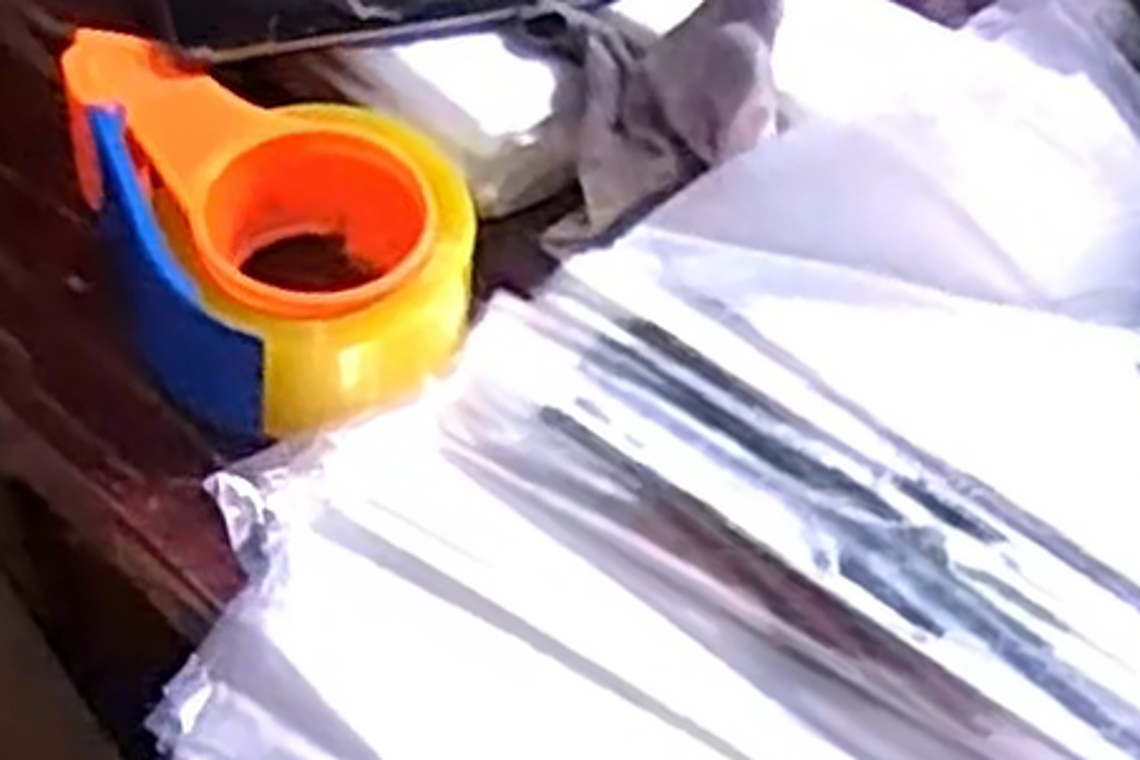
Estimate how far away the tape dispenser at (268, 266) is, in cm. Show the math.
Opposite edges: (230, 87), (233, 450)
Actual size ≈ 12.4 cm
Apparent size = √((233 - 230)² + (450 - 87)²) = 363 px
Focal length ≈ 1800 px
Distance = focal length × actual size / apparent size = 1800 × 12.4 / 363 = 61.5 cm
